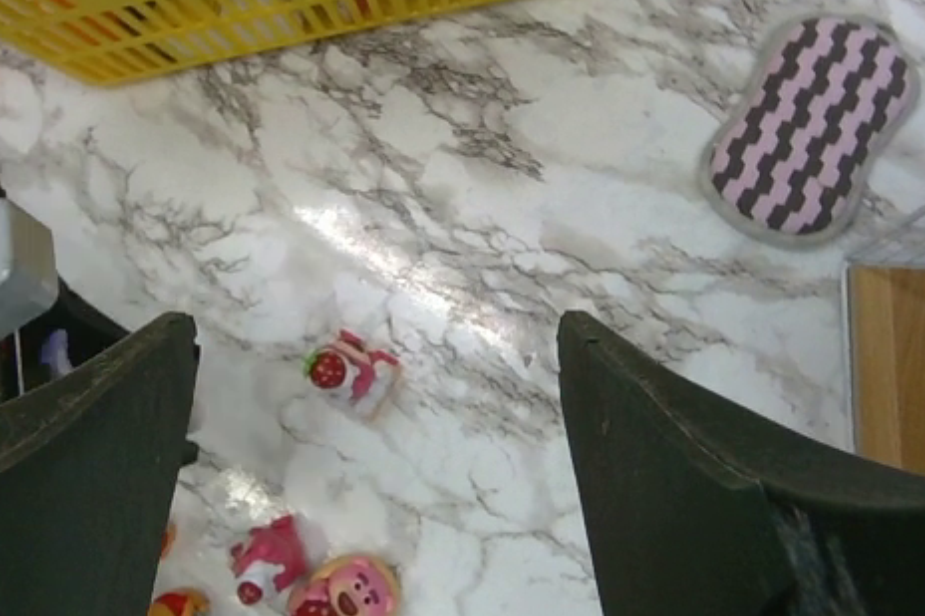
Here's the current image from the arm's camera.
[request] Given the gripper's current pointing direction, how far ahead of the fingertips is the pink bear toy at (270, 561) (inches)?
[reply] Approx. 2.2in.
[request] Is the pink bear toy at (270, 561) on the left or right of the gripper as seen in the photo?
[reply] Left, no doubt.
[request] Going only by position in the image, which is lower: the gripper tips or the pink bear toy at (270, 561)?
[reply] The pink bear toy at (270, 561) is lower in the image.
